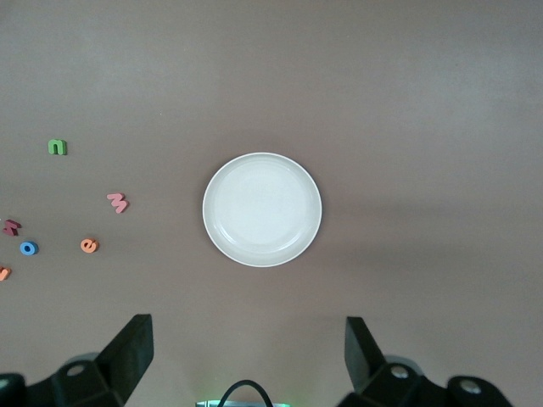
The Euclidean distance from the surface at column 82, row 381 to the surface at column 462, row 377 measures 11.8 cm.
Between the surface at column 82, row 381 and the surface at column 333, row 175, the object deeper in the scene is the surface at column 333, row 175.
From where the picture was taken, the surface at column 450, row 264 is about 60.0 cm away.
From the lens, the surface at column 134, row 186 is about 55.9 cm away.
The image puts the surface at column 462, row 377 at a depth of 10.1 cm.
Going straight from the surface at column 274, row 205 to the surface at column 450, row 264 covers 34.4 cm.
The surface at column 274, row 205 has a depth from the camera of 56.7 cm.
